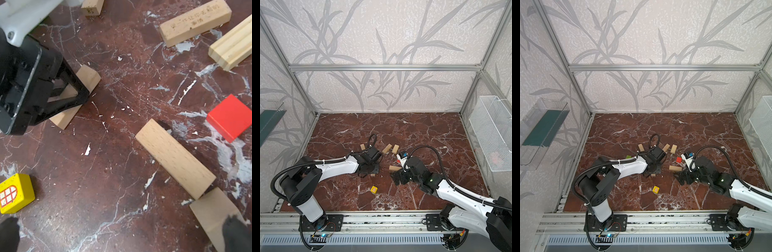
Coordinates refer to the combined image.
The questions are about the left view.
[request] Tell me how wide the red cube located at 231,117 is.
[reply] My estimate is 33 mm.
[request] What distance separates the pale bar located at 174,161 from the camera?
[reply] It's 188 mm away.
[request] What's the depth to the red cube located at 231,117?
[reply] I'd say 186 mm.
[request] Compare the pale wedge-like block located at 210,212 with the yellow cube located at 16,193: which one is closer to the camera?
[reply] The closer one is the pale wedge-like block.
